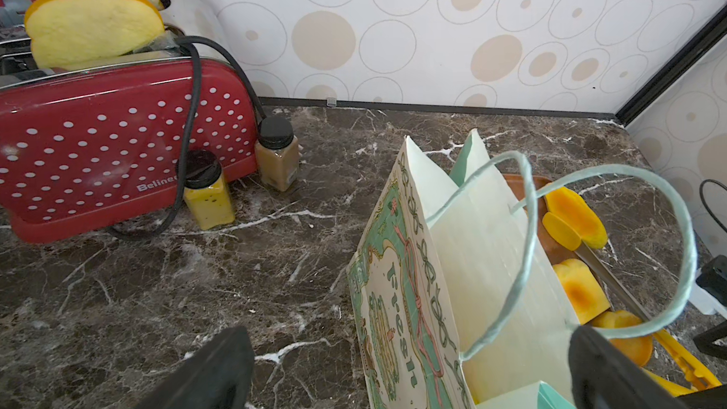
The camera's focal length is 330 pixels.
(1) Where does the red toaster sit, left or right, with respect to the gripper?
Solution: left
